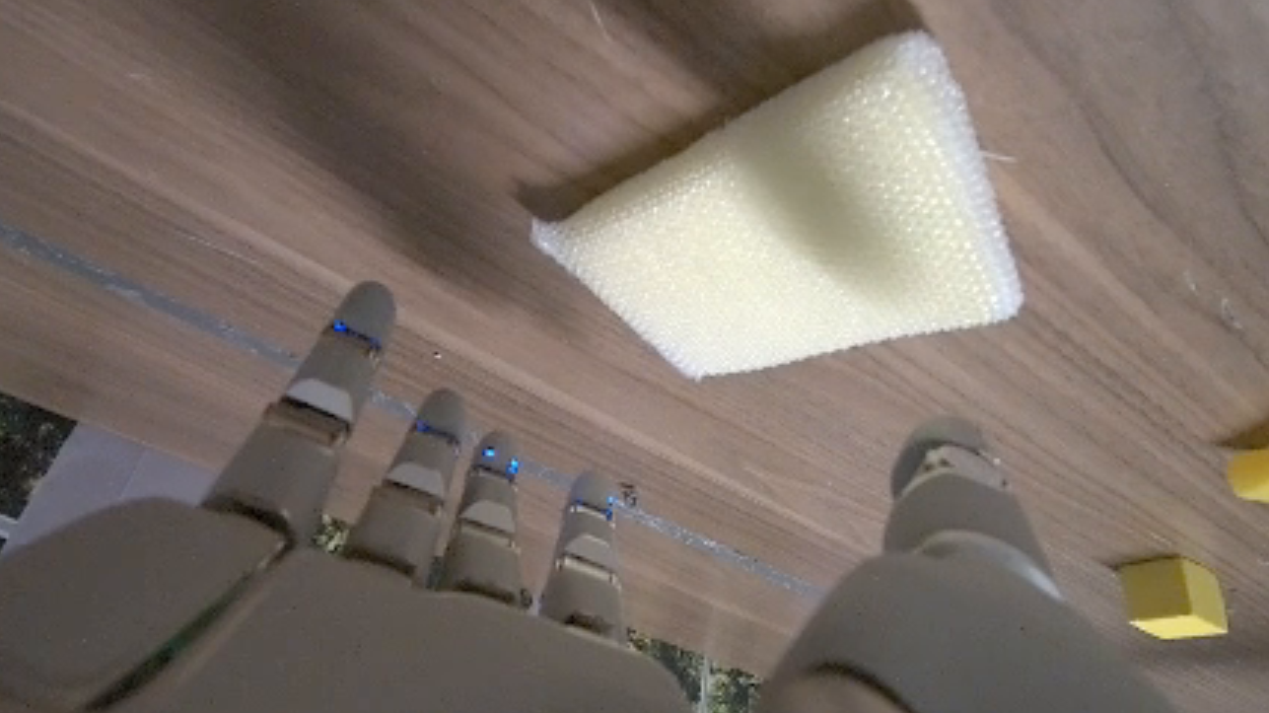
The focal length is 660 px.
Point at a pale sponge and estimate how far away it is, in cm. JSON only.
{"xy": [797, 241], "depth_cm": 15.8}
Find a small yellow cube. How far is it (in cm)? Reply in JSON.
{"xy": [1172, 590], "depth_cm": 28.5}
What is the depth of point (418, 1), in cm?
14.8
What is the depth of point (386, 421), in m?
0.352
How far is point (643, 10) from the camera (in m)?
0.138
